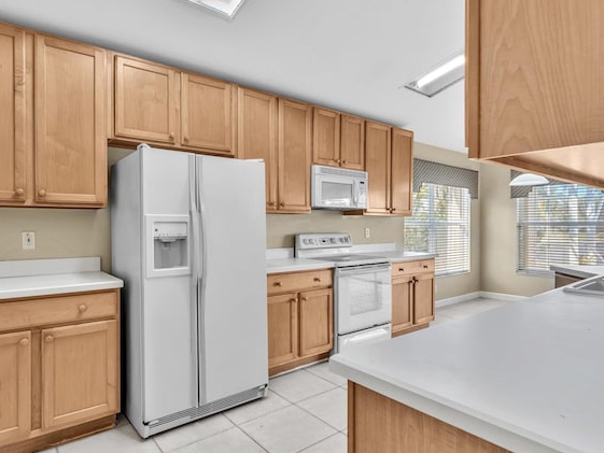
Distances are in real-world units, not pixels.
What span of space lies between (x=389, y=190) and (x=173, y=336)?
2.90 m

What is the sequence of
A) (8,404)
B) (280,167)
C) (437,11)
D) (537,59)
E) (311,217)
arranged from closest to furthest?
(537,59), (8,404), (437,11), (280,167), (311,217)

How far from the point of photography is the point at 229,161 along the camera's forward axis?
2.49 meters

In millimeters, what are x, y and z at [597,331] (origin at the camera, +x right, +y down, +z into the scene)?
(850, 305, 1084)

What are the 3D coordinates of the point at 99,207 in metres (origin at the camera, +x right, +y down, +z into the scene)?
(-1.32, -0.13, 2.45)

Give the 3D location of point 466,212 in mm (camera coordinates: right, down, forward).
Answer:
(2635, -221, 6050)

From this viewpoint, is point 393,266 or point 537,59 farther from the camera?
point 393,266

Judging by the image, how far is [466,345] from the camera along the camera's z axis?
965 millimetres

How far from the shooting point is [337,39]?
109 inches

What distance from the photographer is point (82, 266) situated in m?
2.63

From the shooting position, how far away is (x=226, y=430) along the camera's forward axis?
88.3 inches

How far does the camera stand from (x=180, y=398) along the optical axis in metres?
2.25

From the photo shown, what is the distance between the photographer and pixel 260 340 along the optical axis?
260 centimetres

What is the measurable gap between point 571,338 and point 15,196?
2.68 metres

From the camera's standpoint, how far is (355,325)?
345 centimetres

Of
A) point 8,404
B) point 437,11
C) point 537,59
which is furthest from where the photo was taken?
point 437,11

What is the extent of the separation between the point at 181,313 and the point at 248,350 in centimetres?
55

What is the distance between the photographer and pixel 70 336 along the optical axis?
207 centimetres

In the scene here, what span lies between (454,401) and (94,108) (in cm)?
259

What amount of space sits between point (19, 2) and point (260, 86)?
1.66 m

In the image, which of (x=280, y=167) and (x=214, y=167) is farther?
(x=280, y=167)

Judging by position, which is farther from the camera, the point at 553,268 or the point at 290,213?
the point at 290,213

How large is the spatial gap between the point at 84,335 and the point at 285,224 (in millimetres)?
2052
